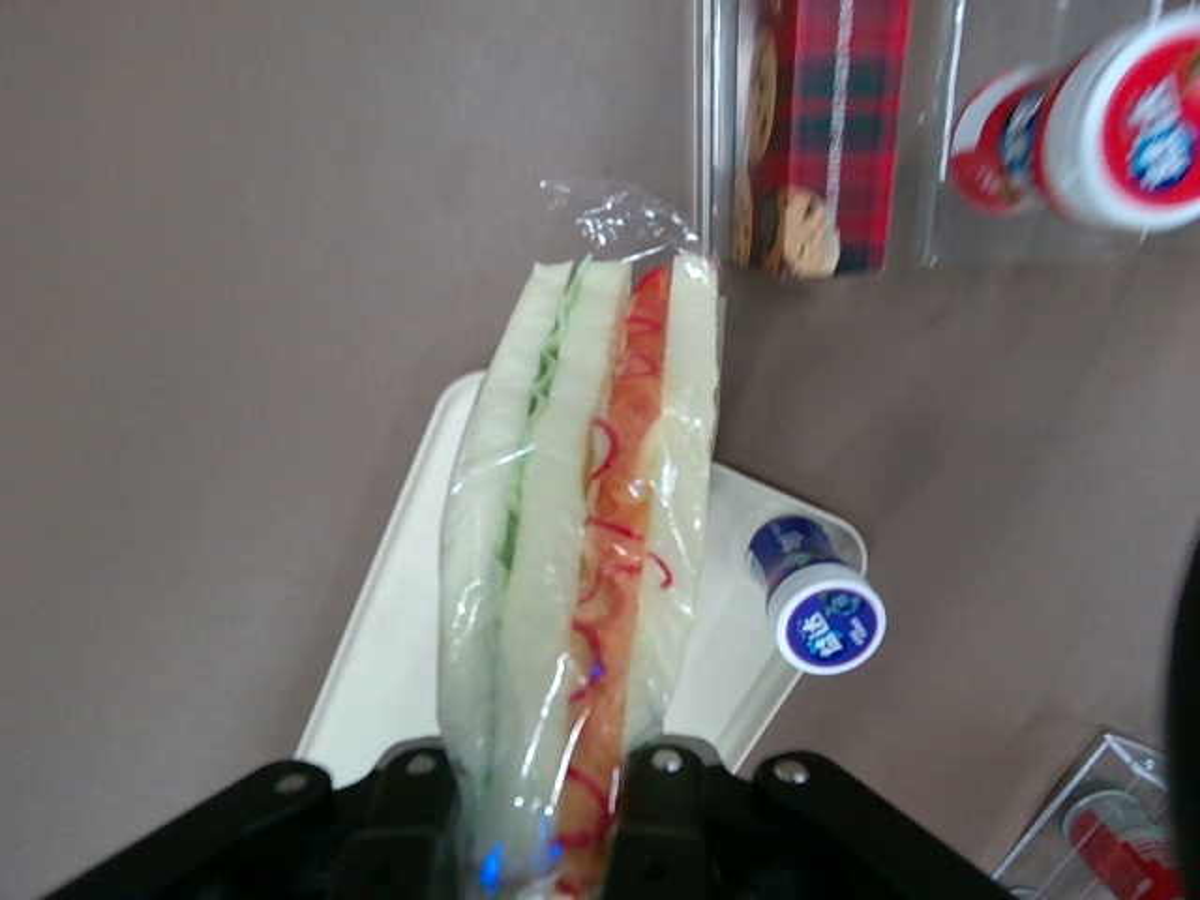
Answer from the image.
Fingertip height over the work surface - 0.256 m.
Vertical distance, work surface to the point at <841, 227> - 0.112 m.
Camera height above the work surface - 0.385 m.
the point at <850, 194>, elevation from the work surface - 0.111 m.
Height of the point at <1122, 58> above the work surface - 0.169 m.
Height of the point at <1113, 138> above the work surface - 0.171 m.
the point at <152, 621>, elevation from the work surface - 0.000 m.
